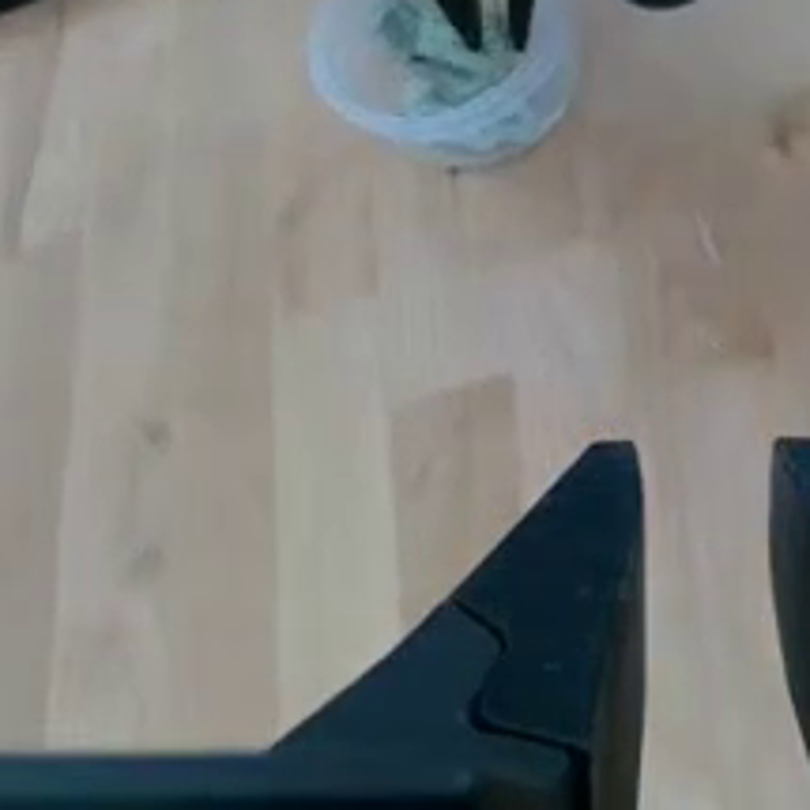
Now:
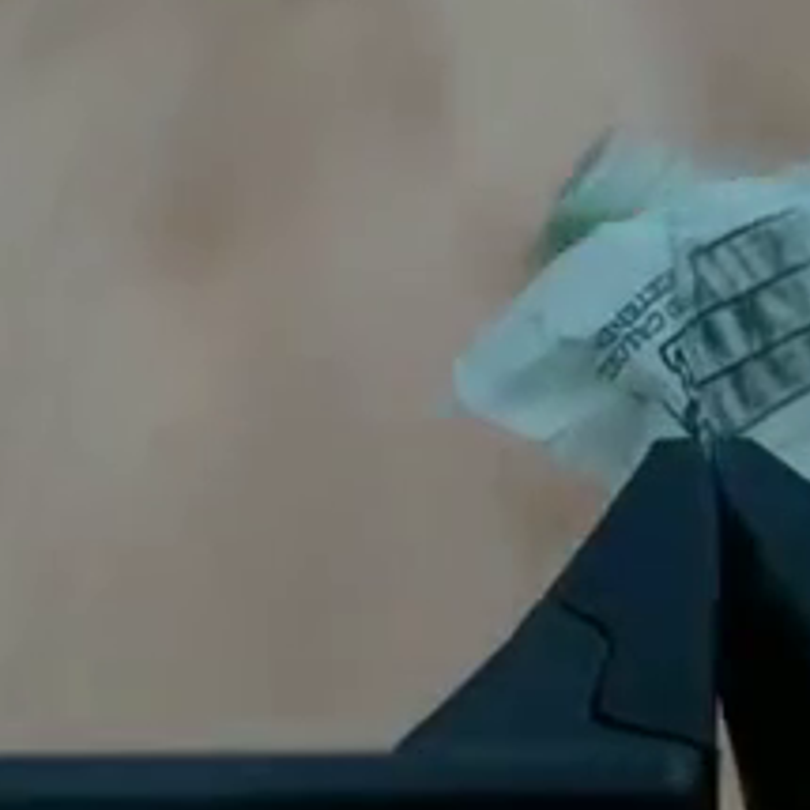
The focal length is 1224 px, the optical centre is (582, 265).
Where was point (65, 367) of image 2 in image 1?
[710, 445]
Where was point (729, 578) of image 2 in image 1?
on the gripper
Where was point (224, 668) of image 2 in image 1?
out of view
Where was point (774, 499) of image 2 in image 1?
on the gripper
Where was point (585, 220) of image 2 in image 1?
out of view
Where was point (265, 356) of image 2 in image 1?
out of view
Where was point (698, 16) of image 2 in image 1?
out of view
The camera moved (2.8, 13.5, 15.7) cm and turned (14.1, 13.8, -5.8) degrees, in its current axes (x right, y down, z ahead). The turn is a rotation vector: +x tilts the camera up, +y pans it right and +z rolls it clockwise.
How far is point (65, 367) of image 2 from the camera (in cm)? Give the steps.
Match in image 1: (710, 445)
Lens distortion: small
Without the rotation = (710, 445) rotated by (-14.1, -13.8, 5.8) degrees = (374, 772)
Shift in y = 772 - 367 = 405 px
Pixels from centre = 772 - 265 = 507 px
Depth = (focal length · move down - pixels from centre · move ahead) / shift = (1224 · 13.5 - 507 · 15.7) / 405 = (16524 - 7959.9) / 405 = 8564.1 / 405 = 21.1 cm
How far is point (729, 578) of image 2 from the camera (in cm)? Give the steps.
Match in image 1: it moves with the camera, so can't triangulate
Estimated depth ≈ 8.4 cm
